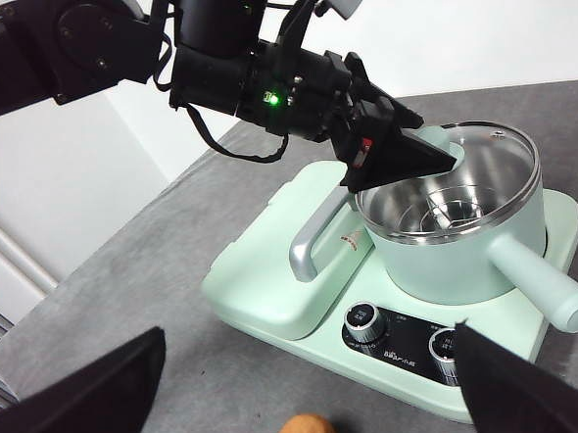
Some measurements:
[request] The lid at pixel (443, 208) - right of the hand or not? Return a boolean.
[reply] true
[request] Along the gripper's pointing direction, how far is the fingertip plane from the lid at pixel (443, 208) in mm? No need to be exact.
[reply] Estimated 290 millimetres.
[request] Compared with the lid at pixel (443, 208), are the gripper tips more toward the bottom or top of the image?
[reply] The gripper tips are closer to the bottom edge than the lid at pixel (443, 208).
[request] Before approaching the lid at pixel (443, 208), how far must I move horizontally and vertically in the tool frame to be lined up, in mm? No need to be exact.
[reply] You'd move 126 millimetres to the right and 55 millimetres down.
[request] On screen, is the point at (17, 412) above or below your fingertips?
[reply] The point at (17, 412) appears below the fingertips in the picture.
